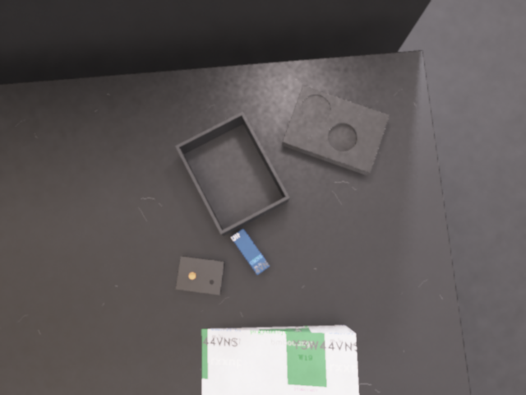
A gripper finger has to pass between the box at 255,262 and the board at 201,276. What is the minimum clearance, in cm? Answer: approx. 3 centimeters
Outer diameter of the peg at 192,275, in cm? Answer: approx. 1 centimeter
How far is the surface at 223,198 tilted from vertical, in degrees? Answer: approx. 90 deg
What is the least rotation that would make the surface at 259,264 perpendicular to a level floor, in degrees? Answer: approx. 90 deg
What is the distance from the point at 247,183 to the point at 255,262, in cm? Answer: approx. 12 centimeters
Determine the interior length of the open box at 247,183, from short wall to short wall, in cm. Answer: approx. 13 centimeters
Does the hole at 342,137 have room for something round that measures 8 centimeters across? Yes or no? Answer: no
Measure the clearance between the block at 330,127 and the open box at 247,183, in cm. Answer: approx. 3 centimeters
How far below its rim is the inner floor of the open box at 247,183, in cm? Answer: approx. 4 centimeters
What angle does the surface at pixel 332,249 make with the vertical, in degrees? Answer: approx. 90 deg
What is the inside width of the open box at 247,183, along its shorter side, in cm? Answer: approx. 10 centimeters
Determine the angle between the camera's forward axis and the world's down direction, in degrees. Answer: approx. 8 deg
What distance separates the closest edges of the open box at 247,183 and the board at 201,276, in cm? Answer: approx. 4 centimeters
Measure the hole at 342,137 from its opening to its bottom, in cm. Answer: approx. 1 centimeter
